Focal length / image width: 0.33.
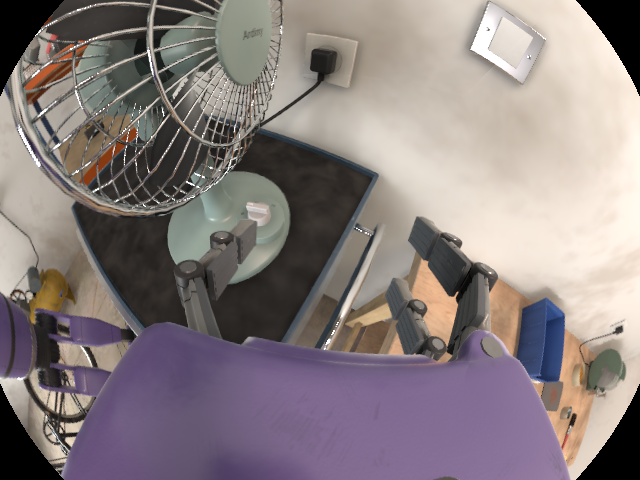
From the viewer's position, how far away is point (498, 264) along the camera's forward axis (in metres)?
0.387

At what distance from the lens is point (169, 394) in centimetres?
1.7

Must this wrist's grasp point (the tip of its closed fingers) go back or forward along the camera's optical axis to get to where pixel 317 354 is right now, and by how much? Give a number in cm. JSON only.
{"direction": "back", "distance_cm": 10.8}

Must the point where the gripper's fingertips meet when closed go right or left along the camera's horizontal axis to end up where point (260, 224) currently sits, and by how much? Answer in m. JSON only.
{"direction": "left", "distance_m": 0.087}

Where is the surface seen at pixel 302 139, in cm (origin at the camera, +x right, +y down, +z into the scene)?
(-3.7, -21.5, 41.6)

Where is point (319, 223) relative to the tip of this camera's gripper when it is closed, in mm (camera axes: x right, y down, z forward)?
(-8, -35, 188)

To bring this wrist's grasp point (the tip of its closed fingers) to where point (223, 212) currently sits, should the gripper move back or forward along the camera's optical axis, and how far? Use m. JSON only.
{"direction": "forward", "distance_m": 0.123}

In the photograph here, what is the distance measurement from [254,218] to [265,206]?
0.072ft

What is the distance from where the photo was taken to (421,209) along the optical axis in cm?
40.9

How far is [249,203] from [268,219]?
1.35 inches

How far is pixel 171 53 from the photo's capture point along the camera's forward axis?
0.075 m

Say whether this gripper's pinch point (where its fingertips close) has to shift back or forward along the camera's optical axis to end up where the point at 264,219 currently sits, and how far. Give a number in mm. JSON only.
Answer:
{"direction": "forward", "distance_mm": 126}

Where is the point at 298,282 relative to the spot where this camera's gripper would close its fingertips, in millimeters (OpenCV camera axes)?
(-37, 50, 140)

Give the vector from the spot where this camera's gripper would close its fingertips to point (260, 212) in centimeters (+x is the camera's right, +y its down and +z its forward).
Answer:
(-8.6, -4.5, 12.3)

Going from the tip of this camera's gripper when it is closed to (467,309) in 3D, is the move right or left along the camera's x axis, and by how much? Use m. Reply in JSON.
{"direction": "right", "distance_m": 0.046}

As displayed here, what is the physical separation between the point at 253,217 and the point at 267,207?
0.024 m

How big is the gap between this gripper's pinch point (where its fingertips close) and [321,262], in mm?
159

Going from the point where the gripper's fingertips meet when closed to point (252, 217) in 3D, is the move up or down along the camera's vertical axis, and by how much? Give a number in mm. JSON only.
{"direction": "up", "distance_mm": 38}

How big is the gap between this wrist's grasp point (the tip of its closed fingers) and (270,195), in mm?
215

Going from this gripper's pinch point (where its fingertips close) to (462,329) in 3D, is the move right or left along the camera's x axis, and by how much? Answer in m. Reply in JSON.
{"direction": "right", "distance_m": 0.039}
